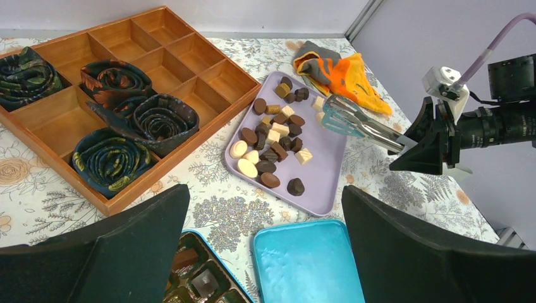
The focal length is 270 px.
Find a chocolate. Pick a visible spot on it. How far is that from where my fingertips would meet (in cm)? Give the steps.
Where the fingertips would meet: at (265, 188), depth ≈ 14.9 cm
Chocolate: at (270, 181), depth ≈ 46.2 cm
Forward = object depth - fingertip depth = 46.2 - 14.9 = 31.3 cm
Right of the fingertips ≈ 0.5 cm
Down from the fingertips ≈ 2.7 cm
Total distance = √(forward² + right² + down²) = √(31.3² + 0.5² + 2.7²) = 31.4 cm
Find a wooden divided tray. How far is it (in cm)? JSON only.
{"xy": [150, 39], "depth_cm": 49.5}
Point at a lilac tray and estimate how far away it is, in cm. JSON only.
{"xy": [324, 142], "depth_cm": 58.7}
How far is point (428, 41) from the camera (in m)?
0.75
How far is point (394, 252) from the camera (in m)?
0.09
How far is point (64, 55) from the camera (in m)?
0.43
